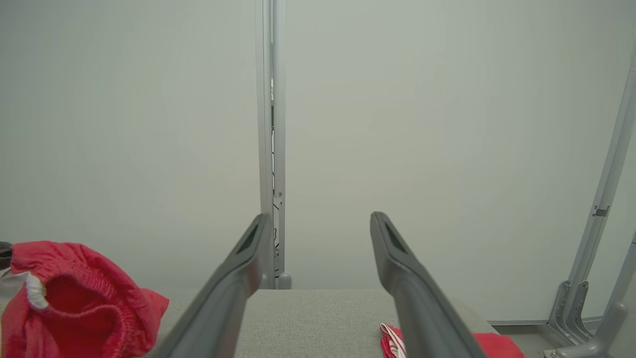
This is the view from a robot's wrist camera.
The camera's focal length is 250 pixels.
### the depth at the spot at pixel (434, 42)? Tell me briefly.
Depth: 63.2 centimeters.

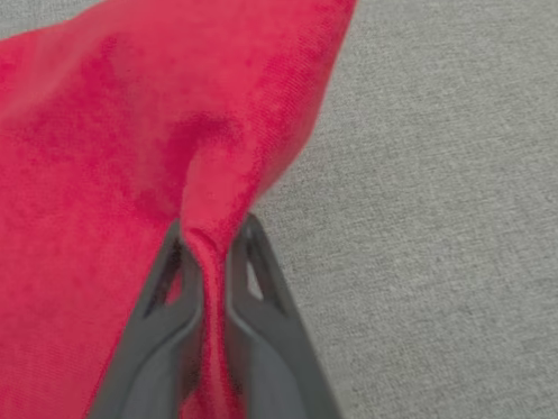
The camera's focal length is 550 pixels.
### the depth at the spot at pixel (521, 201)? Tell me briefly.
Depth: 20.3 centimeters.

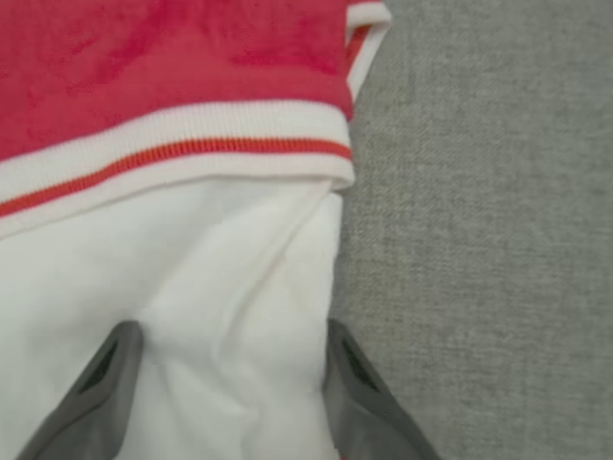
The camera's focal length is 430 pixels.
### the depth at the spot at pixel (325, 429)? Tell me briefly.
Depth: 9.0 centimeters.

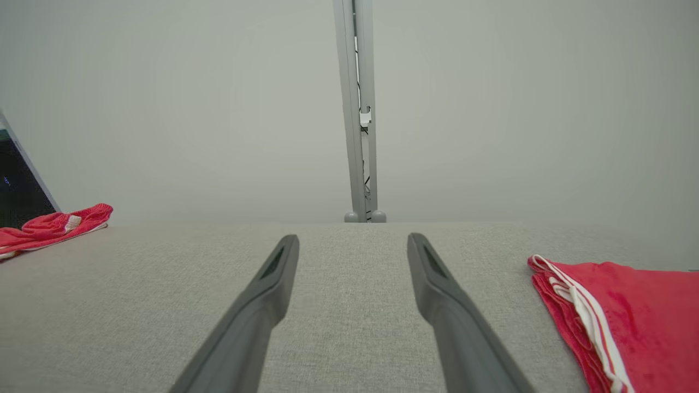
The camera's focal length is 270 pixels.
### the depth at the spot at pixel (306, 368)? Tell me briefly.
Depth: 20.5 centimeters.

